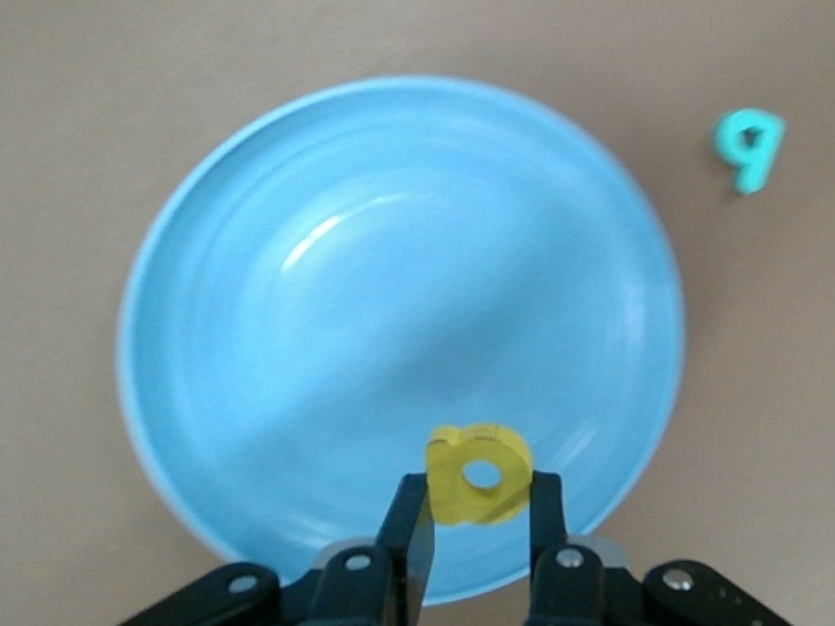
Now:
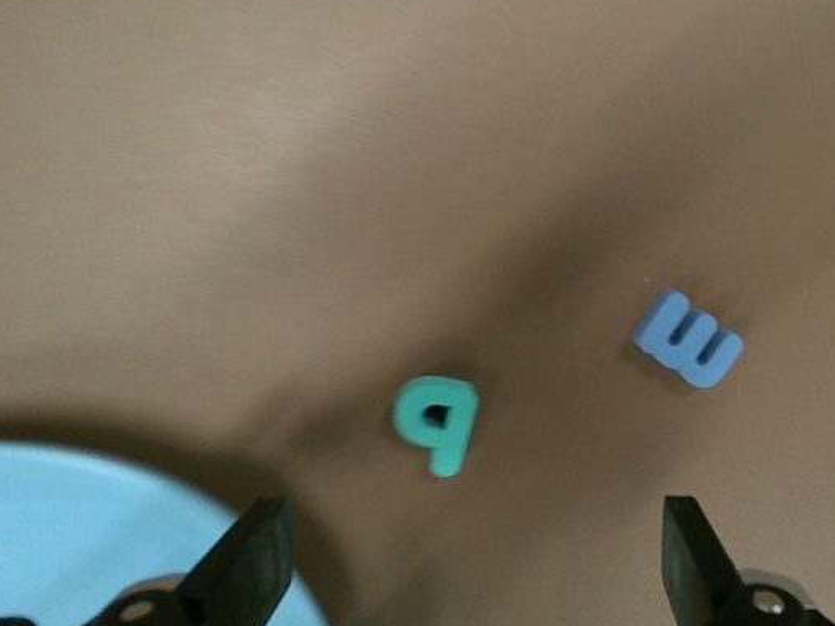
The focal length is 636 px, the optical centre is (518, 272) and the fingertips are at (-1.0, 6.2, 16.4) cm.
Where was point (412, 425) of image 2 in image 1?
[729, 144]
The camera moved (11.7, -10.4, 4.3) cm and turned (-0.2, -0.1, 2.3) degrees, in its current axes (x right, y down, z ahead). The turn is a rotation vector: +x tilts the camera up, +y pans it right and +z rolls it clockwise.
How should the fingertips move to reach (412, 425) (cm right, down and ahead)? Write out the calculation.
In image 1: (729, 144)
Lens distortion: small
Without the rotation = (729, 144) rotated by (0.2, 0.1, -2.3) degrees = (725, 133)
Disparity in x = 725 - 412 = 313 px
Pixels from centre = 725 - 518 = 207 px
Depth = (focal length * move right - pixels from centre * move ahead) / disparity = (636 * 11.7 - 207 * 4.3) / 313 = (7441.2 - 890.1) / 313 = 6551.1 / 313 = 20.9 cm
Right of the camera = (x - centre x) * depth / focal length = (412 - 518) * 20.9 / 636 = -3.5 cm
Down from the camera = (y - centre y) * depth / focal length = (425 - 272) * 20.9 / 636 = 5.0 cm
Offset = (right, down, depth) - fingertips = (-3.5, 5.0, 20.9) - (-1.0, 6.2, 16.4) = (-2.5, -1.2, 4.5) cm
Between the fingers? no
